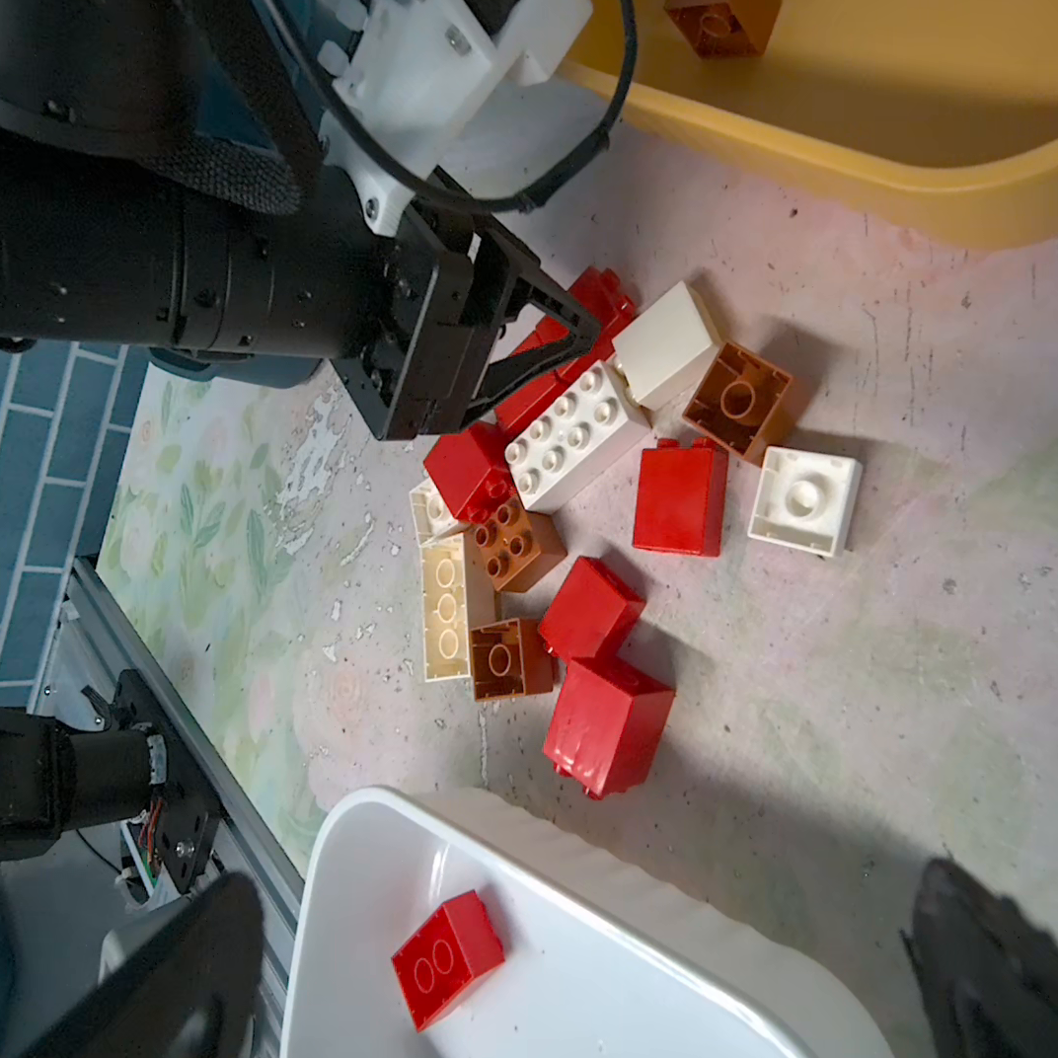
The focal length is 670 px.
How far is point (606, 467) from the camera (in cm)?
30.0
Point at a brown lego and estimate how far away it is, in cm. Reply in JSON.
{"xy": [720, 5], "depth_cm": 25.7}
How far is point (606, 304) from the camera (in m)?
0.296
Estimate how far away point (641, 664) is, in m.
0.279
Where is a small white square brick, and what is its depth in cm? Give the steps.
Pixel: (806, 486)
Edges: (757, 490), (851, 511)
Size in pixels = √((851 − 757)² + (511 − 490)²) = 96 px
Actual size ≈ 3.3 cm
Distance from the camera = focal length × actual size ÷ size in pixels = 670 × 3.3 ÷ 96 = 23.0 cm
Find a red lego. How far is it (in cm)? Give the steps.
Pixel: (451, 954)
Edges: (404, 994), (489, 919)
Size in pixels = √((489 − 404)² + (994 − 919)²) = 113 px
Actual size ≈ 5.2 cm
Distance from the camera = focal length × actual size ÷ size in pixels = 670 × 5.2 ÷ 113 = 30.8 cm
